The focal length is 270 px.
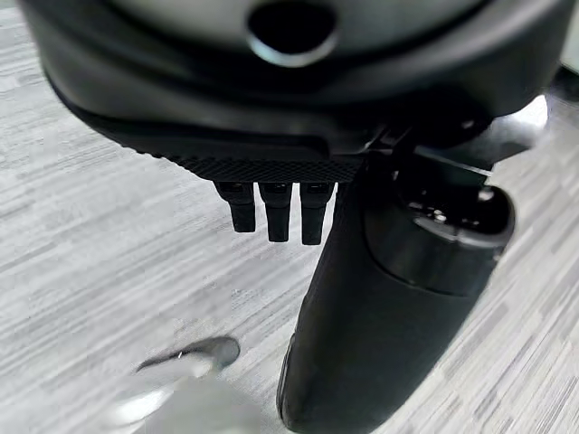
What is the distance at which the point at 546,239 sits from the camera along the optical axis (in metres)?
0.838

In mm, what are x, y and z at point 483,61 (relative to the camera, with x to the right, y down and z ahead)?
(30, -27, 45)

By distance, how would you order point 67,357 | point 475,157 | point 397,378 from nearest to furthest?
point 475,157 → point 397,378 → point 67,357

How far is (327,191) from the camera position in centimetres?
12.8

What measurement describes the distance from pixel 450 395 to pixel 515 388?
0.199 m

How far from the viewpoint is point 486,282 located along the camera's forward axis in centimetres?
6.4

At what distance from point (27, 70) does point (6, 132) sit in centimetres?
17.2

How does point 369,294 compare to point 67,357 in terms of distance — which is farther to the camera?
point 67,357

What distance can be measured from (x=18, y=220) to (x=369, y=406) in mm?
723

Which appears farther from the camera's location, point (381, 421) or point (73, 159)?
point (73, 159)

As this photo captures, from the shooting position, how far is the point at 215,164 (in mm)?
77

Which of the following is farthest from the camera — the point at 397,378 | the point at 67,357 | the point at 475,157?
the point at 67,357

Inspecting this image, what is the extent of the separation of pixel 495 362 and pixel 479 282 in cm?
83.2

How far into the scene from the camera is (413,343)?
0.238 feet

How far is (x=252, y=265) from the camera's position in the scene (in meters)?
0.591

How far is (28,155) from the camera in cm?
56.6

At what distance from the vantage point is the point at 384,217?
0.063m

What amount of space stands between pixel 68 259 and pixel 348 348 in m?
0.639

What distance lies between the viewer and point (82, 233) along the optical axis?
54.2cm

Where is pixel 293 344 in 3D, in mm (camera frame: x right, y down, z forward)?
(-3, 43, 101)

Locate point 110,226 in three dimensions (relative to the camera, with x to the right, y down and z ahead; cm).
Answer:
(-38.7, -0.2, 55.7)

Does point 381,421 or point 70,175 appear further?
point 70,175

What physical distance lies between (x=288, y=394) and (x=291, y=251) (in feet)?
1.654
